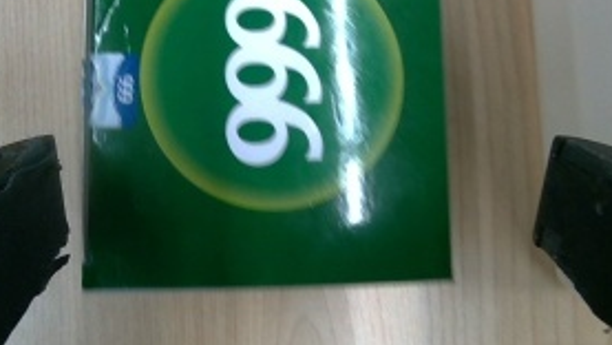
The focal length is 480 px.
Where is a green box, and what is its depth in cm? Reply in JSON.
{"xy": [266, 131], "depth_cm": 9.8}
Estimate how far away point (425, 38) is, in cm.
10.2
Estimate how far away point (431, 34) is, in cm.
10.2
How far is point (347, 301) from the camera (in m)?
0.17
